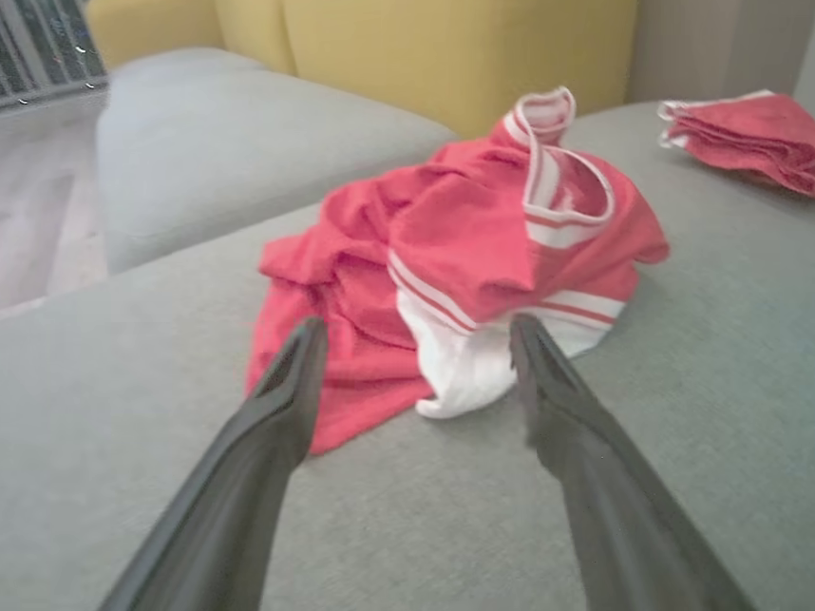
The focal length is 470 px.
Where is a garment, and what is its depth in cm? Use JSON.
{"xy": [497, 232], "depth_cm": 24.3}
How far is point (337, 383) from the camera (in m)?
0.244
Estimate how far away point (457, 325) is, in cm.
23.6
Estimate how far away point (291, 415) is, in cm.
7.9
